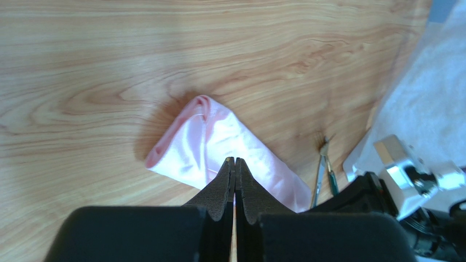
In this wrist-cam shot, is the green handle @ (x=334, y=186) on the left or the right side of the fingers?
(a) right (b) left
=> a
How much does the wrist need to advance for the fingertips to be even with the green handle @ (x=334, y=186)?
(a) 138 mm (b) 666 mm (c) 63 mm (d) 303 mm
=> a
